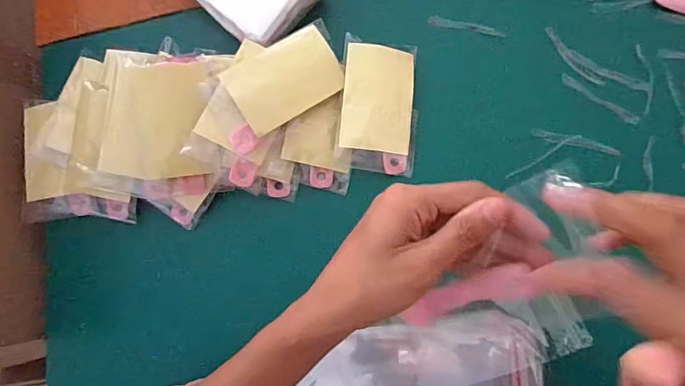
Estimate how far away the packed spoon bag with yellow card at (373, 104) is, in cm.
38.4
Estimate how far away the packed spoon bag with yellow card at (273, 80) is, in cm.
36.6
